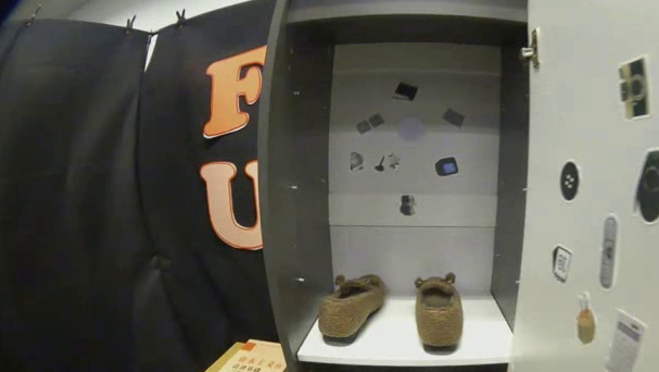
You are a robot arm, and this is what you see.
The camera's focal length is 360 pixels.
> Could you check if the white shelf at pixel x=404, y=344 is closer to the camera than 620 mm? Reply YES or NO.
YES.
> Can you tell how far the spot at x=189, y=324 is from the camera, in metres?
About 1.072 m.
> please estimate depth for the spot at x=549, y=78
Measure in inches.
About 11.7 in.
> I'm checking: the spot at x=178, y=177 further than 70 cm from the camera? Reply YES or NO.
YES.
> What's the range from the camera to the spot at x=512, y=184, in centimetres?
About 52.7 cm.
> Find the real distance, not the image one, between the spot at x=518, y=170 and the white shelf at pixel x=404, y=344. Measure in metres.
About 0.357 m.
